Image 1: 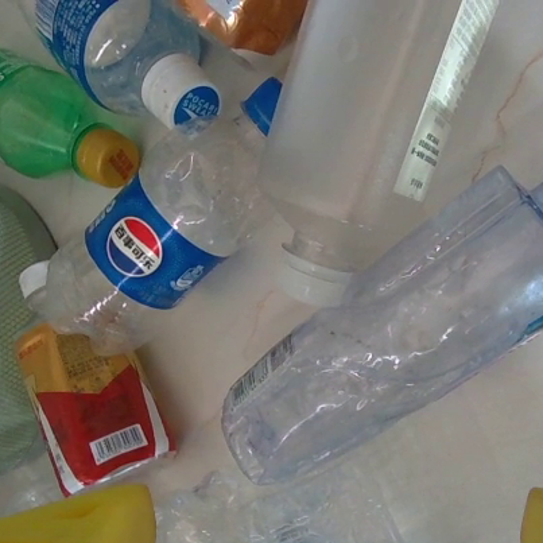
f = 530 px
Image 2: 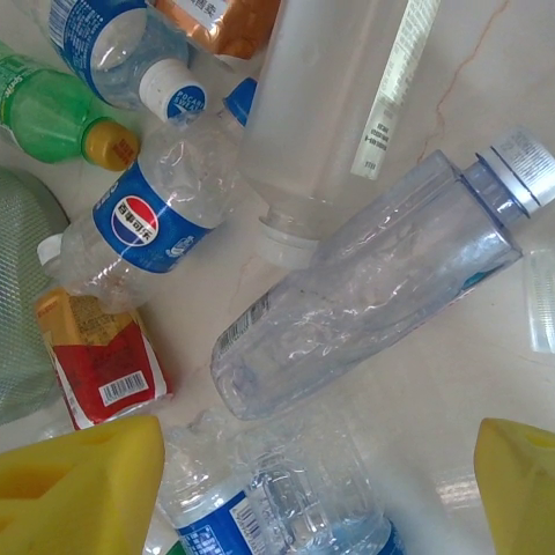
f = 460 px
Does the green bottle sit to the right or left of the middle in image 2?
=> left
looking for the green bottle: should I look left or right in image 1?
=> left
